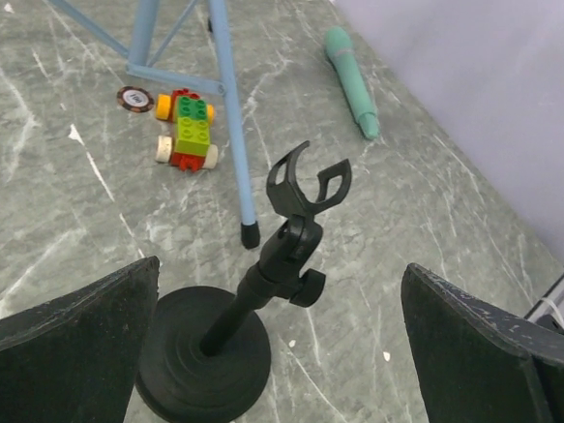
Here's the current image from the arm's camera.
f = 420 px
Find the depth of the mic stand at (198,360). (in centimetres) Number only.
32.4

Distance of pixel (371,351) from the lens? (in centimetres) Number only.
41.7

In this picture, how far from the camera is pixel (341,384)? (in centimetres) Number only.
38.3

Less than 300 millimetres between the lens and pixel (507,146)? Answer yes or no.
No

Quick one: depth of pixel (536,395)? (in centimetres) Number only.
6.4

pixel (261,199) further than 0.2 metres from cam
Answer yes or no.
Yes

